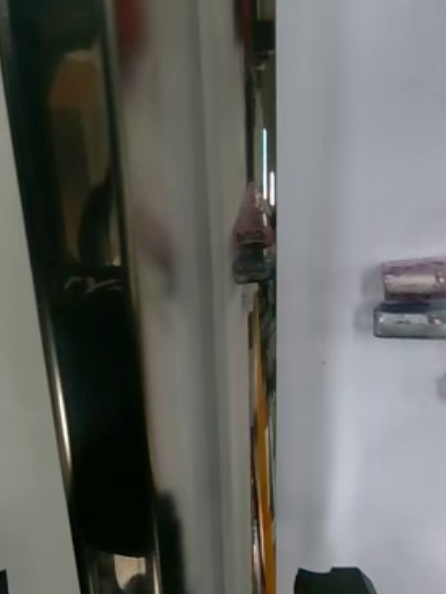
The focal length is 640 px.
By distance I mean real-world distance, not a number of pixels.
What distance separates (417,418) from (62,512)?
68 mm

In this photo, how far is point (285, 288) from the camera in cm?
9.6

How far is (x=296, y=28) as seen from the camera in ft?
0.268

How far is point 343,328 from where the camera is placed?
9.8 cm

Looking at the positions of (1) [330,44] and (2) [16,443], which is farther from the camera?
(2) [16,443]

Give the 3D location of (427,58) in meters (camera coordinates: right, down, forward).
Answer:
(0.025, -0.030, 0.082)

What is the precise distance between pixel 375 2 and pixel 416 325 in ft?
0.140

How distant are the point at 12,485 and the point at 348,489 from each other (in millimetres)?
63

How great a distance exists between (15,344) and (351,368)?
2.20 inches

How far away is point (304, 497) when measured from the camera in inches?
4.39

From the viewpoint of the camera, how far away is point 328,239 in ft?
0.303

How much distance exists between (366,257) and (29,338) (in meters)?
0.056

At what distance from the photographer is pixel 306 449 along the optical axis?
0.352 feet

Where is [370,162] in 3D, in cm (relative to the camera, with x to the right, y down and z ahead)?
(2.0, -1.8, 8.7)

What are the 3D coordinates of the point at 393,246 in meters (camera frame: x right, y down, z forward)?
(0.024, -0.007, 0.092)

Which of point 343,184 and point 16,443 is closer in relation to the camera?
point 343,184

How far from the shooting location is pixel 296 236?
0.305 feet

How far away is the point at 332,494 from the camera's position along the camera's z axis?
110 millimetres

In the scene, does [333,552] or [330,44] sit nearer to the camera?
[330,44]

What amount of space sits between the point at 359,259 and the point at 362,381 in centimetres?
2.0

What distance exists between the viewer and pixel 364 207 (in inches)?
3.54
